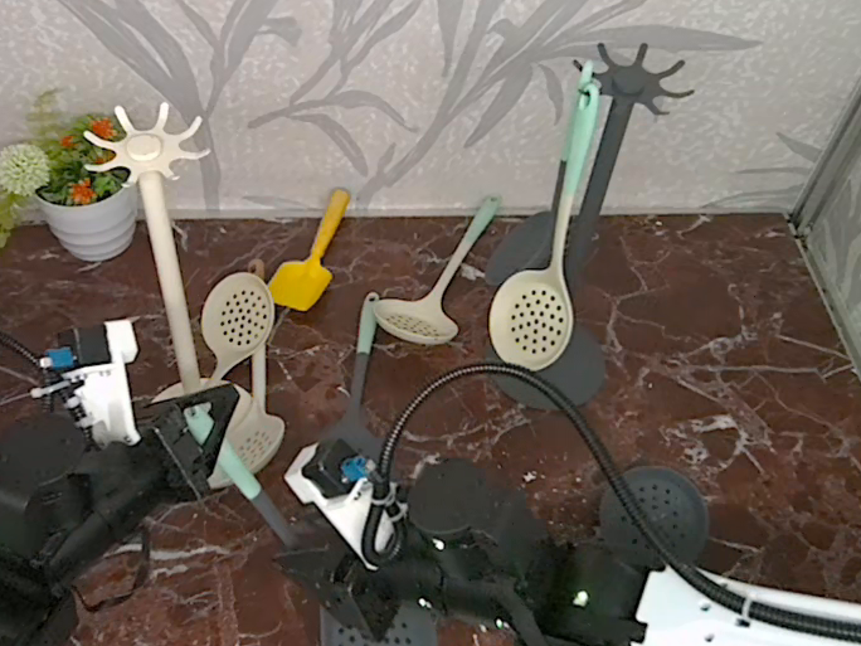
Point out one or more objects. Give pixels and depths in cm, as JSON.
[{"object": "potted artificial plant", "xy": [84, 212], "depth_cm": 109.1}, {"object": "yellow toy shovel", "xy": [296, 285], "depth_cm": 114.9}, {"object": "small cream skimmer green handle", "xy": [426, 319], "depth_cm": 111.4}]
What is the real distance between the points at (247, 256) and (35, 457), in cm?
64.7
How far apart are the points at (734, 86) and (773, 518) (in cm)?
51.3
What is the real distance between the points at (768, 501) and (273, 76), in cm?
72.4
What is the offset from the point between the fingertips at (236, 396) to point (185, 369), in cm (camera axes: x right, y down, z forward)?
-6.8, -0.7, 18.1
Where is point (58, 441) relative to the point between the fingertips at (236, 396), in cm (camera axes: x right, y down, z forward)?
-9.2, 1.0, -17.1
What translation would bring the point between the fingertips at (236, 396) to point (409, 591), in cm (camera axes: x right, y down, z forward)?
13.0, 12.5, -9.7
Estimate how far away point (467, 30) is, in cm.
106.7
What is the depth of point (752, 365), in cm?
108.7
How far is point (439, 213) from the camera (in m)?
1.263
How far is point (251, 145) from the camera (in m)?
1.189
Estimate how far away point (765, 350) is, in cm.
109.8
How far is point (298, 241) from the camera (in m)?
1.207
